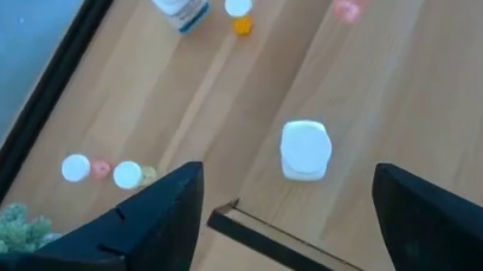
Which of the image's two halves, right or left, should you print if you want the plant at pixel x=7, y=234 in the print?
left
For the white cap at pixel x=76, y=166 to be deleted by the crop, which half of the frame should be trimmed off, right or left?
left
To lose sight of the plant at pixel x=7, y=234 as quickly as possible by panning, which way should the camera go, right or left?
right
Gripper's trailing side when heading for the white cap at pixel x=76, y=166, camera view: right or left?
right
